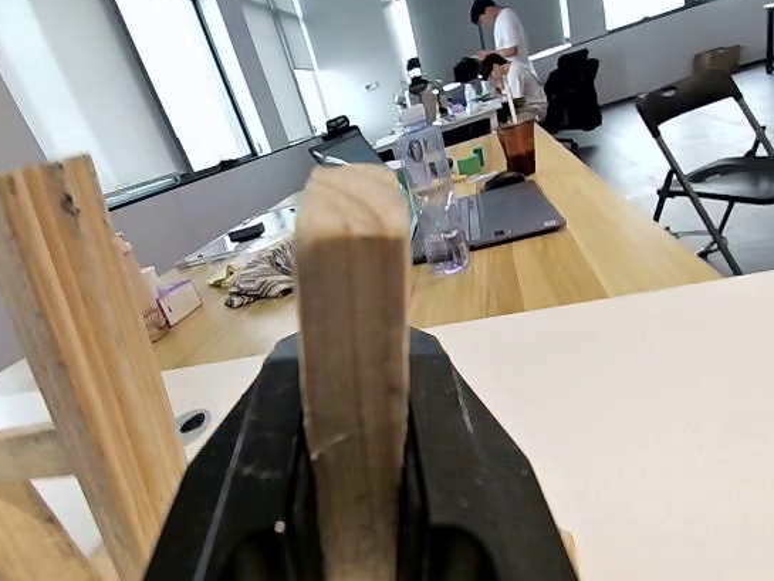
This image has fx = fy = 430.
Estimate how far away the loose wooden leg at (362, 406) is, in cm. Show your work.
Physical size ~ 1.4 cm
Endpoints: (303, 406), (408, 406)
Size in the image = 408 - 303 = 105 px
Distance from the camera = focal length * physical size / size in the image = 430 * 1.4 / 105 = 5.7 cm
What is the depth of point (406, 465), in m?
0.061
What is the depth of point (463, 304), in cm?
52.7
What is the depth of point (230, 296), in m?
0.826
